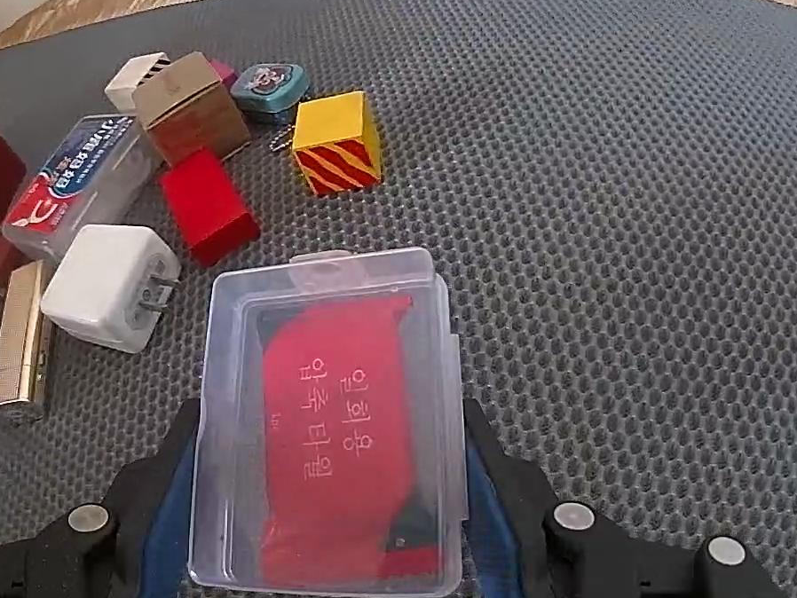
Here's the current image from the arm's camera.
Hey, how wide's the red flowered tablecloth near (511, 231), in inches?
not in the image
is there a white plug here
yes
Distance of the yellow cube from the lens, in inches?
8.1
